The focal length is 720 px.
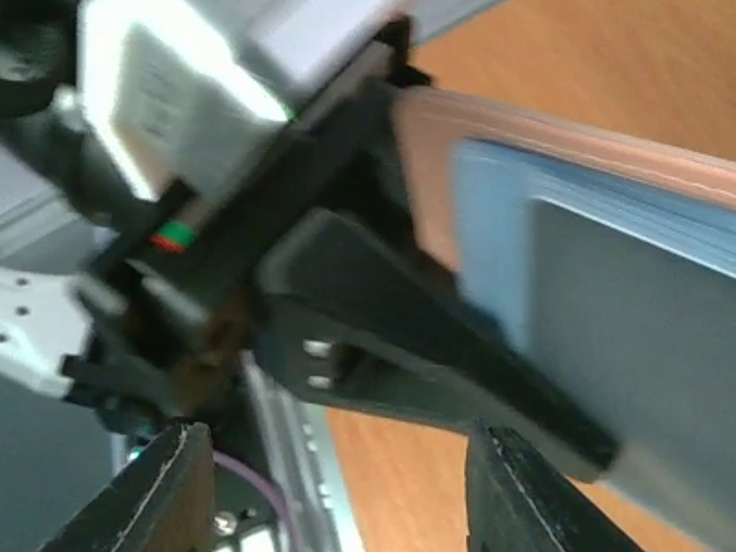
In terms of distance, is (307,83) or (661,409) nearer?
(307,83)

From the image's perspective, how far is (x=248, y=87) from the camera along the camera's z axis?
8.1 cm

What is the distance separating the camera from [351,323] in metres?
0.138

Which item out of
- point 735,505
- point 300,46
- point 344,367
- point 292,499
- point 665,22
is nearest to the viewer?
point 300,46

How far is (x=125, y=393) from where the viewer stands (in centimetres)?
41.6

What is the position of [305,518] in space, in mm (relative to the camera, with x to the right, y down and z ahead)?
(-42, 159, 491)

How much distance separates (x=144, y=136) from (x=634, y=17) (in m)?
0.552

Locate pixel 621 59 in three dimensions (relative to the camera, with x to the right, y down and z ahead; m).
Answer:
(0.196, -0.167, 0.552)

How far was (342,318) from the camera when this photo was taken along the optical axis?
13.7cm

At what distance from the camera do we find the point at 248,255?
0.135 meters

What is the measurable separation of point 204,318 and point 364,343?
32mm

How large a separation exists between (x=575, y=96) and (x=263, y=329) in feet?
1.515

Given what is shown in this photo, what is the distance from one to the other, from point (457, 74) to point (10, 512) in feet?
1.669

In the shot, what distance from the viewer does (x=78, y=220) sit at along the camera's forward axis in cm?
70.6

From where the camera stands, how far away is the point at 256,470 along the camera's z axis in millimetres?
507

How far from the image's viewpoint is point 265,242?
0.136 metres

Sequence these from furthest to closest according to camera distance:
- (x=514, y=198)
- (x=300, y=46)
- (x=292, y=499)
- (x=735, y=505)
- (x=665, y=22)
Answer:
1. (x=665, y=22)
2. (x=292, y=499)
3. (x=735, y=505)
4. (x=514, y=198)
5. (x=300, y=46)

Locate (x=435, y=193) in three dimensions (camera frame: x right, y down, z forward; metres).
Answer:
(0.012, -0.015, 0.131)

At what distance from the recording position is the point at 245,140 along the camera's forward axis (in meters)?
0.091

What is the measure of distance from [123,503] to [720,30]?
1.903ft

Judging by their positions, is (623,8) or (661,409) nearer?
(661,409)

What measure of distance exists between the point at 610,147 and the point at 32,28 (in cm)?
13.4

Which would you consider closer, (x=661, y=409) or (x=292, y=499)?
(x=661, y=409)
